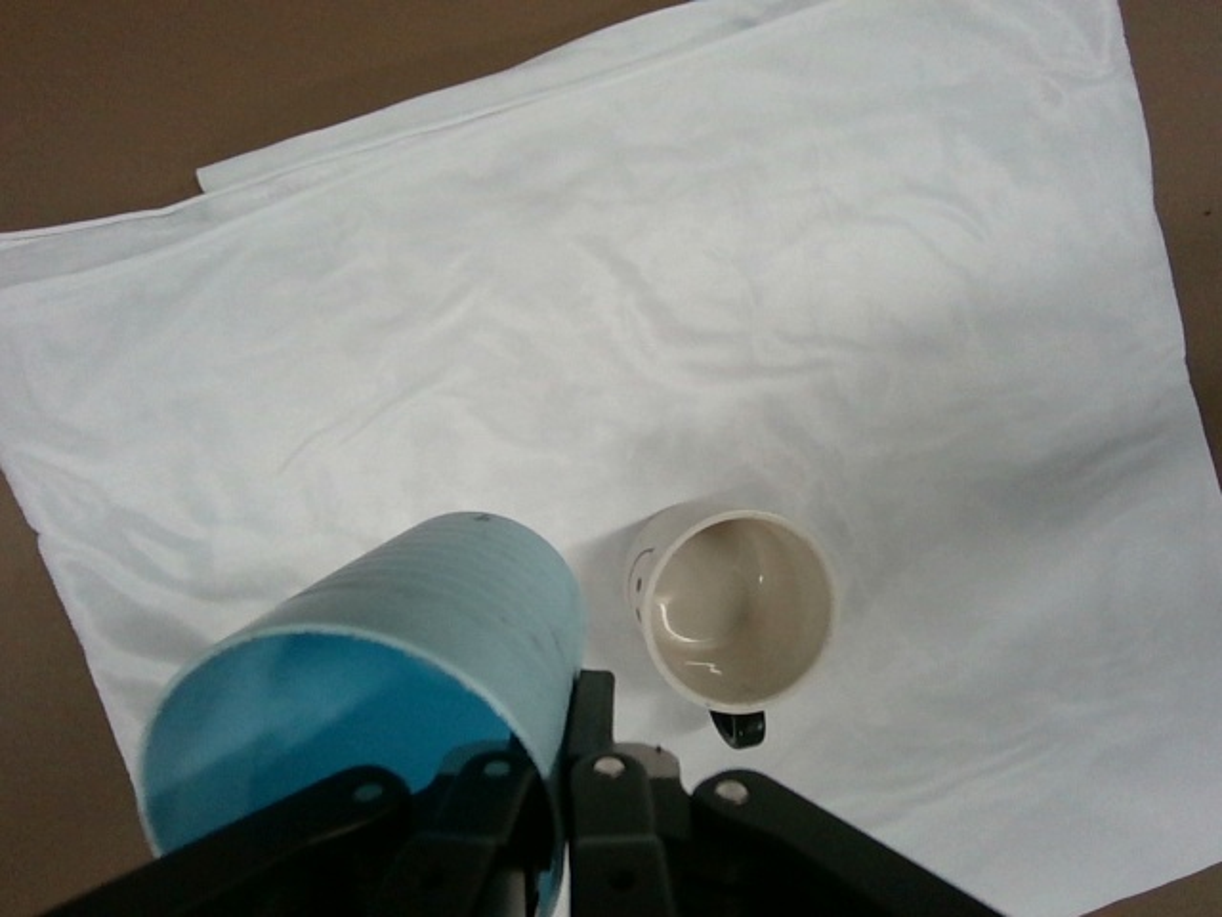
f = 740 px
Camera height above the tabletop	41.0 cm
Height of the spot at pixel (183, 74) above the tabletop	0.0 cm
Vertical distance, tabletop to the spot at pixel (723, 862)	31.9 cm
